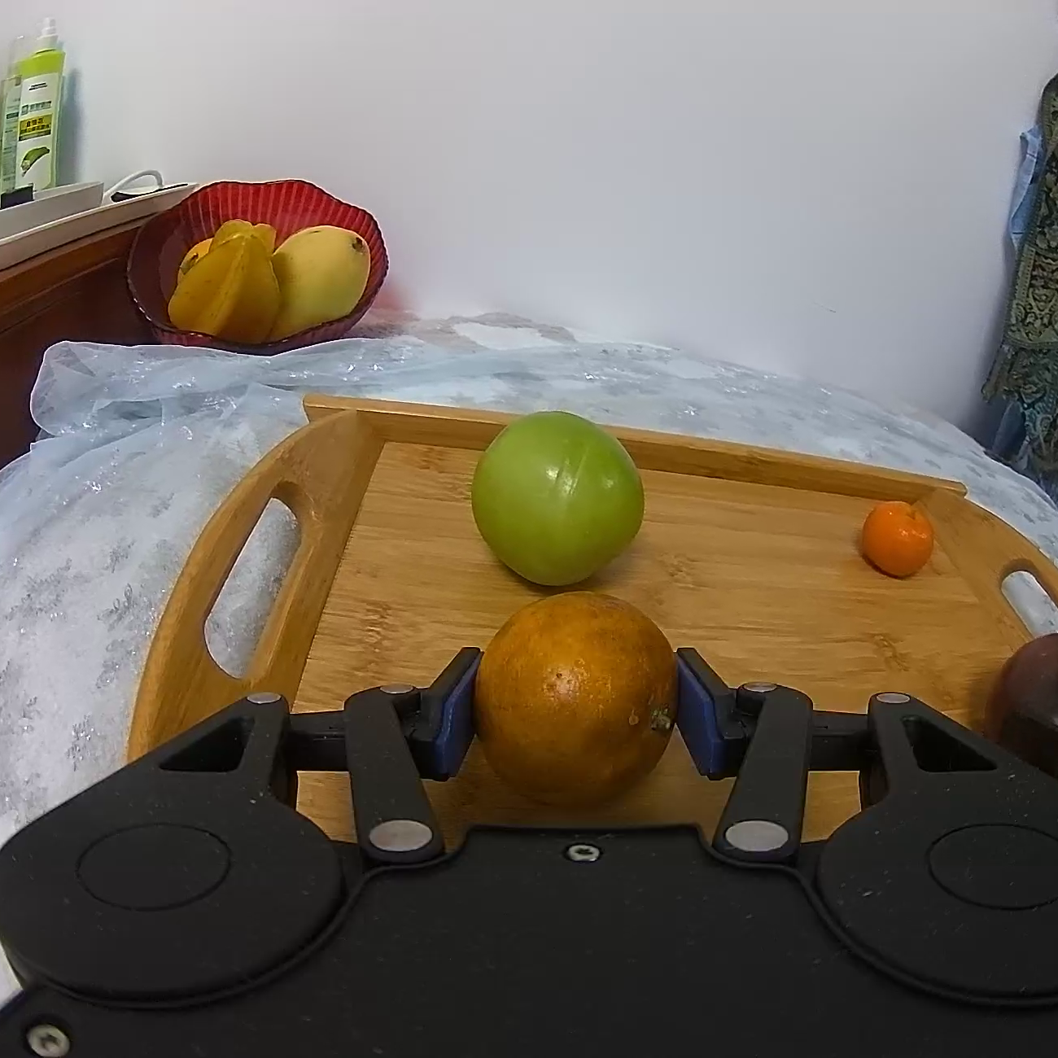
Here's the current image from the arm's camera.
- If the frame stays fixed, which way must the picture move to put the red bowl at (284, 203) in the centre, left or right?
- right
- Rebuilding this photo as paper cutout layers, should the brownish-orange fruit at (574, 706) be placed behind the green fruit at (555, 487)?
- no
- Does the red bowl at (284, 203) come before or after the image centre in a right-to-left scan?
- after
